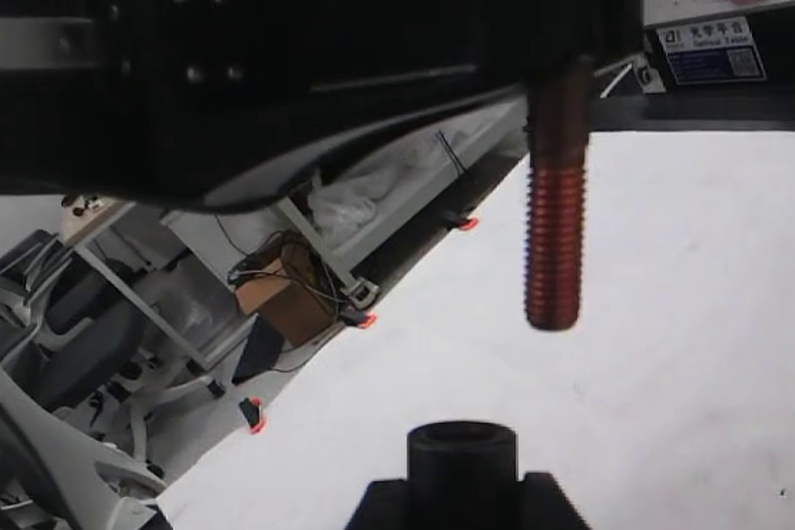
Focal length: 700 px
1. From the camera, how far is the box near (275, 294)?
7.9 ft
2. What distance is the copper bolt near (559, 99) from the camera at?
0.4 ft
